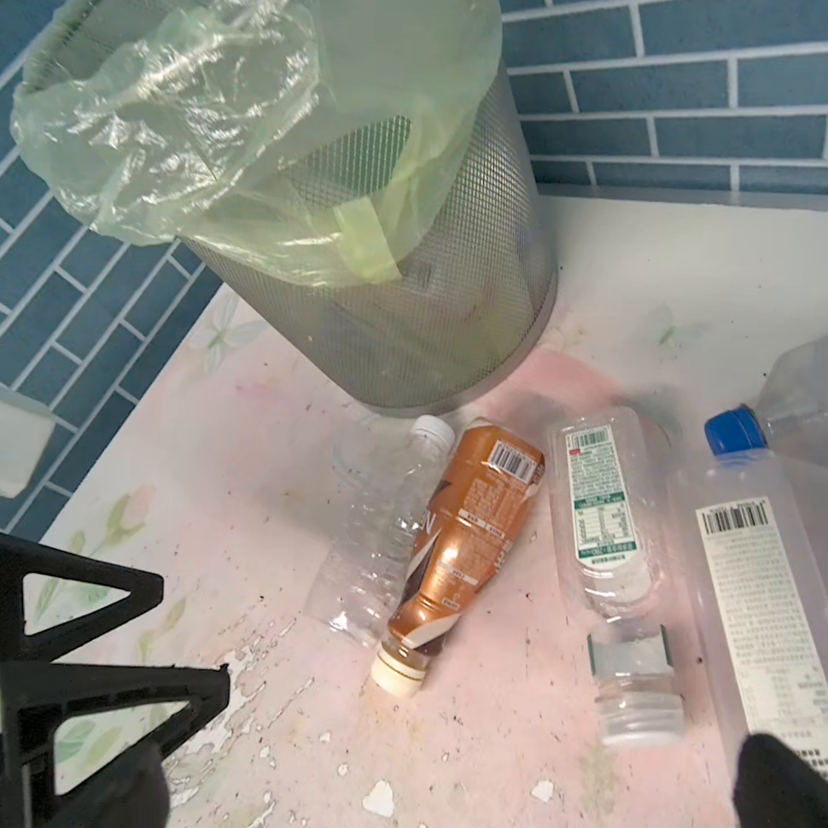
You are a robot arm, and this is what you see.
[request] From which side should air be blown at the blue cap @ 734,428 to move it toward the photo's middle, left or right?
[reply] right
[request] Swiping on a touchscreen showing this image from the brown bottle @ 495,470 straight over to the blue cap @ 734,428, would the swipe go right or left?
[reply] right
